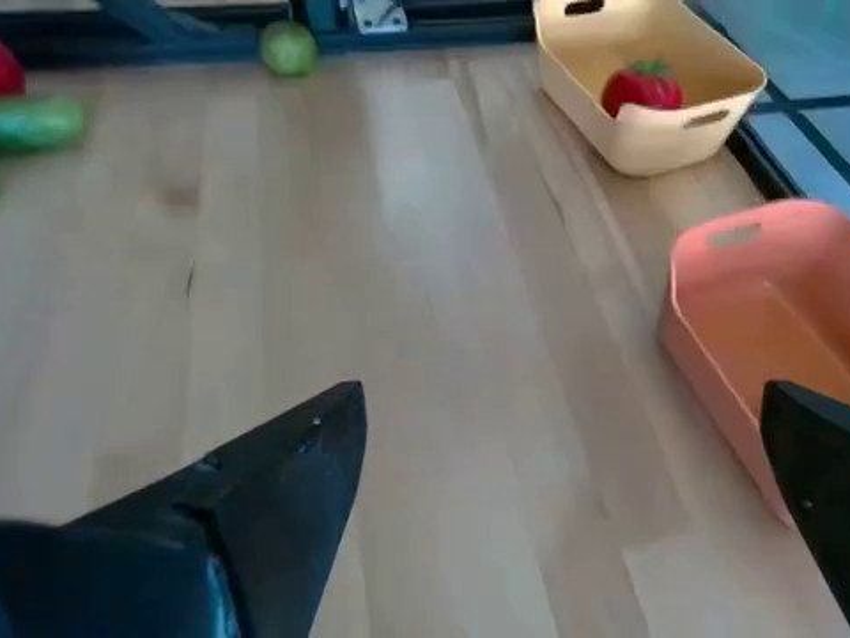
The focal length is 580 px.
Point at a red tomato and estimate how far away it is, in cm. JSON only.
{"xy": [641, 85], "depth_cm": 49.2}
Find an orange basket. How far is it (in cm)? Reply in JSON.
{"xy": [795, 307], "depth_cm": 42.9}
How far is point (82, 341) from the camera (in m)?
0.372
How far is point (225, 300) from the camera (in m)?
0.401
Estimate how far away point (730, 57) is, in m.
0.517
